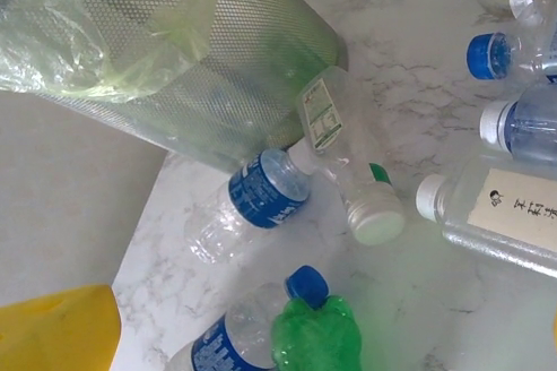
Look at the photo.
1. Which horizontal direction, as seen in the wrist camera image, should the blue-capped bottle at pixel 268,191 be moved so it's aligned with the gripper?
Right.
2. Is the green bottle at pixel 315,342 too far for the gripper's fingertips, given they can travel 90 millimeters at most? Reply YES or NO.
YES.
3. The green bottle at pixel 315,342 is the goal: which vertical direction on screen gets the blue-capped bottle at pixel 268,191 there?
Down.
